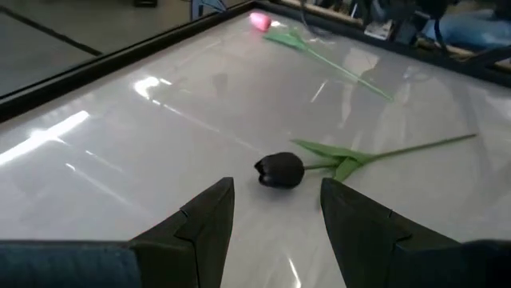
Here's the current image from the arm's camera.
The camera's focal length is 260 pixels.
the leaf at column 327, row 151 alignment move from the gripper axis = 6.9 centimetres to the right / 5.0 centimetres down
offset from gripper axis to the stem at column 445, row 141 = 25.3 centimetres to the right / 6.0 centimetres down
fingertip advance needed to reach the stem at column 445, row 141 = 24.3 centimetres
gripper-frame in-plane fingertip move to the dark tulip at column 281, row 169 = 1.2 centimetres to the right / 4.7 centimetres down
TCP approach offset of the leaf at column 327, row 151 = 17.7 centimetres
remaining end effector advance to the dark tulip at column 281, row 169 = 12.3 centimetres
